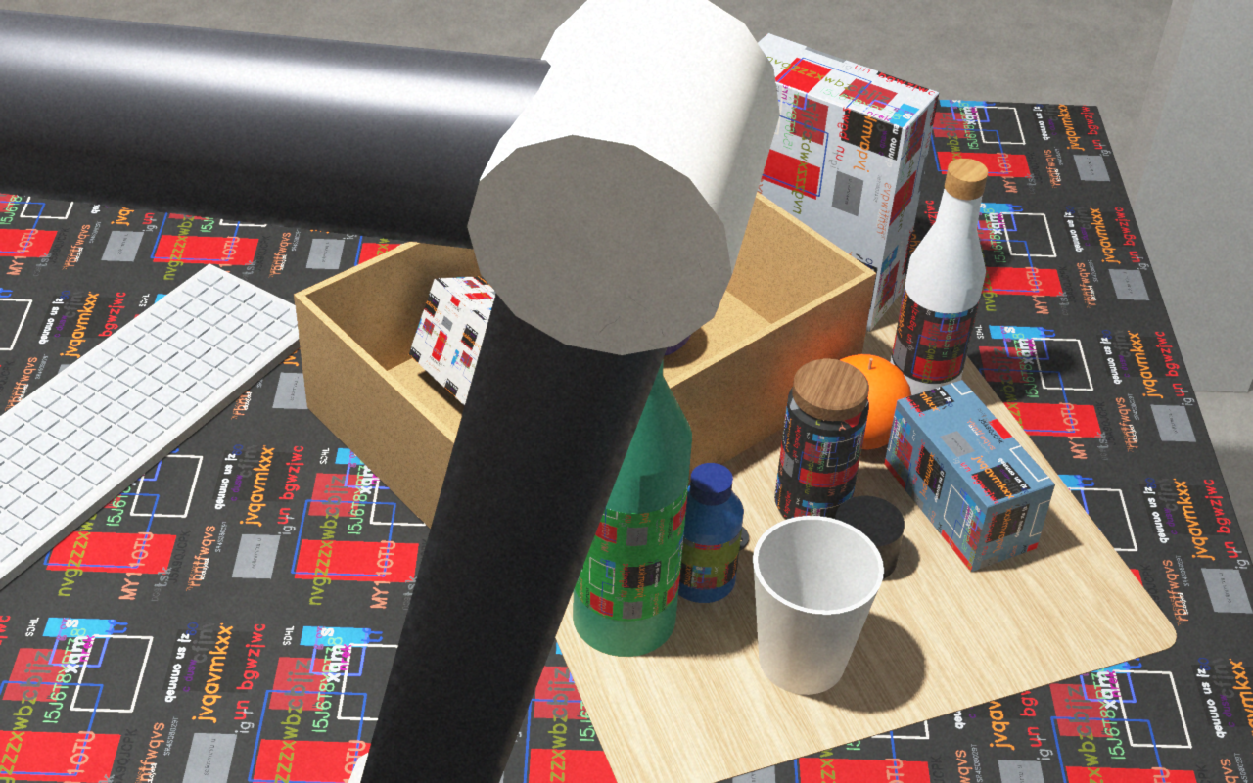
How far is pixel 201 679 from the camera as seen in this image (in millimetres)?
1205

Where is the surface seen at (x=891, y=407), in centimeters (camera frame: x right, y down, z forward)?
(20.9, 1.3, 135.3)

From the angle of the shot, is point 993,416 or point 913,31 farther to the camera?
point 913,31

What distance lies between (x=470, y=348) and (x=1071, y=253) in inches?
23.52

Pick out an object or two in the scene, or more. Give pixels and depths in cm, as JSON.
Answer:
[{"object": "box", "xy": [968, 475], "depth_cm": 127.9}, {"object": "bottle", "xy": [944, 286], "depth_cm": 133.4}]

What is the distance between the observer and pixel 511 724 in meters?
0.827

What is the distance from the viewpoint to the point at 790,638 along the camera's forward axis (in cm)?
116.5

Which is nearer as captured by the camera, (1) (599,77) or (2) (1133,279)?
(1) (599,77)

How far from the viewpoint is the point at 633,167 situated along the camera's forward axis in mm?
554

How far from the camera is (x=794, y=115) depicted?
4.640ft

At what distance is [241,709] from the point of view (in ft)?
3.897

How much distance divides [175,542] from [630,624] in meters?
0.359

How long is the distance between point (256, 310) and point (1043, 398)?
0.675 m

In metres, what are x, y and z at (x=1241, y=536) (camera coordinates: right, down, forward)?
(0.482, 0.114, 1.345)

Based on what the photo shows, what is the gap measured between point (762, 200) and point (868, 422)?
22.0 cm

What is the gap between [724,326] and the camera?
150.1cm

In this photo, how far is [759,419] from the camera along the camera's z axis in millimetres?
1380

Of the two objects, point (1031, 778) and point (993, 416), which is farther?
point (993, 416)
